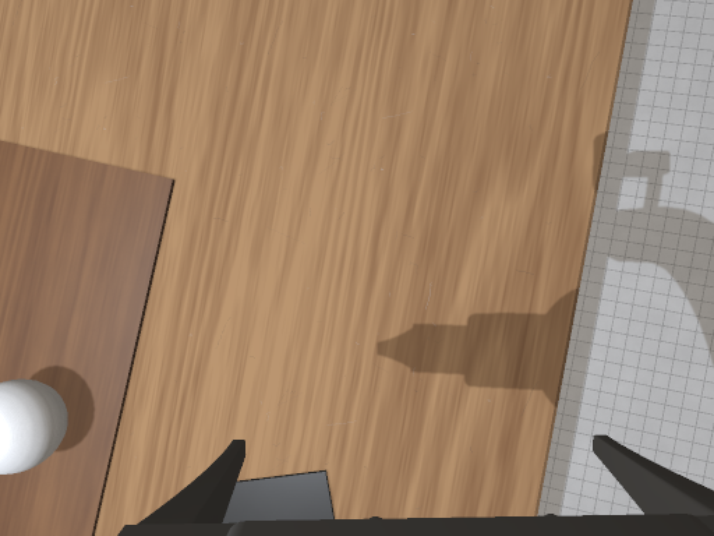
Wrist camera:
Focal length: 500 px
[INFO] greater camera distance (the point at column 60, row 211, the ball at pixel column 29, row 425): point at column 60, row 211
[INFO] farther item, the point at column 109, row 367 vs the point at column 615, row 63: point at column 109, row 367
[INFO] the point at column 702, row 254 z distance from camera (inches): 41.1
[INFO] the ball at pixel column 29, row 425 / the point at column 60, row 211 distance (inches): 4.7
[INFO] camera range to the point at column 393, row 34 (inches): 10.4
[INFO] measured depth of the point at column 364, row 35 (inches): 10.5
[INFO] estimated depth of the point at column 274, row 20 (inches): 10.8
